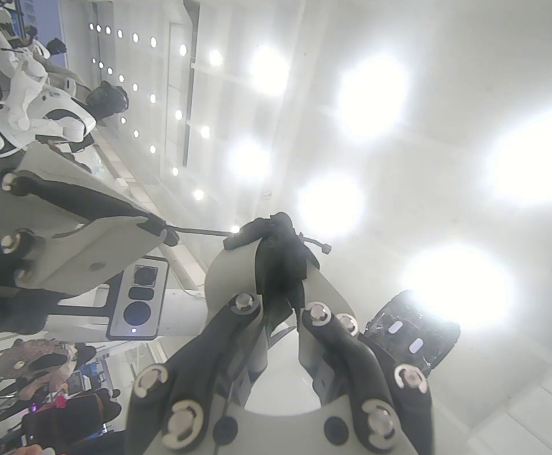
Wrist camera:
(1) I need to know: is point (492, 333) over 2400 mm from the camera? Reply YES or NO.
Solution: YES
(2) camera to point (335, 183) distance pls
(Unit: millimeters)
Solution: About 4498 mm from the camera.
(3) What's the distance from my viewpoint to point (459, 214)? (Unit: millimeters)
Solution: Close to 3574 mm.
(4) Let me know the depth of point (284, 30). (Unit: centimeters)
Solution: I'd estimate 473.5 cm.
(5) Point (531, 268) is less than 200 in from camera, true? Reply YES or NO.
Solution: YES
